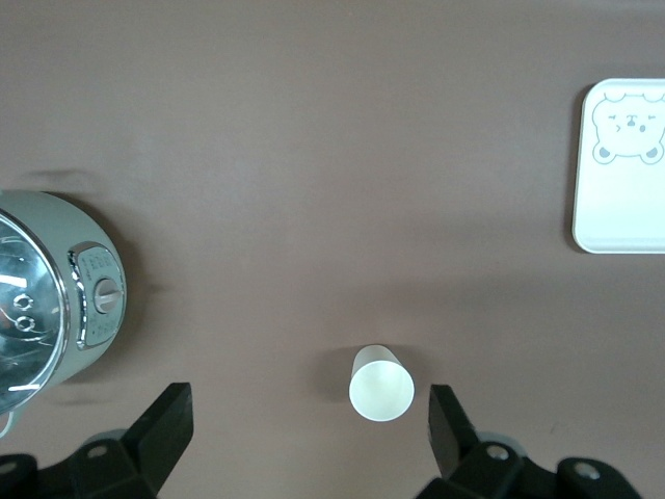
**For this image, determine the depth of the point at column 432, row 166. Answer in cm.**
52.7 cm.

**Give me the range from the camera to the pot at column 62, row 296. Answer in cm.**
41.5 cm from the camera.

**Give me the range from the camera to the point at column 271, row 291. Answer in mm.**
Somewhere near 548 mm.

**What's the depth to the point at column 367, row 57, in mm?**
509 mm or so.

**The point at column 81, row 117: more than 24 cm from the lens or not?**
Yes

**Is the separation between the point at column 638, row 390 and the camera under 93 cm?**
Yes

